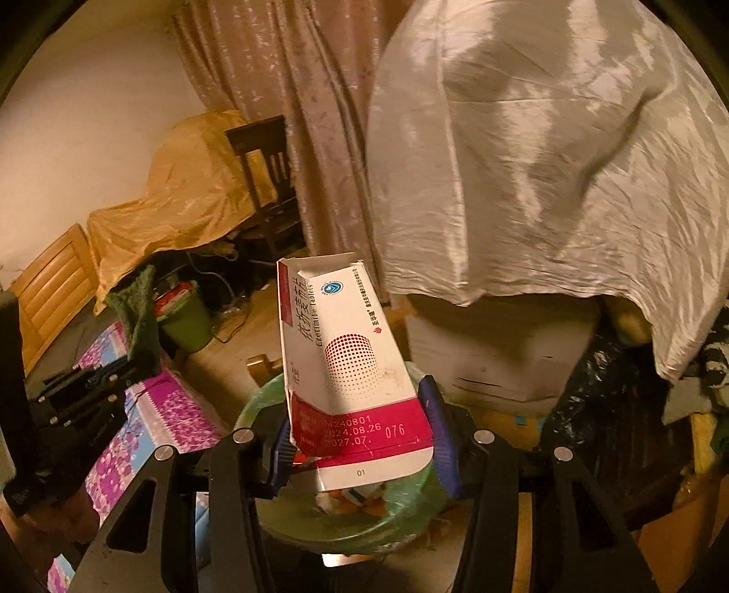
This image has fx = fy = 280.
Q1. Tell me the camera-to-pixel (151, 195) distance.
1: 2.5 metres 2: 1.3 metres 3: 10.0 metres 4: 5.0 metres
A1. 2

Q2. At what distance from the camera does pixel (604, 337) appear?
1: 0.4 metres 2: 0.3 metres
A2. 1

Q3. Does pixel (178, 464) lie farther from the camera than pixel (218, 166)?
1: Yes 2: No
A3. 2

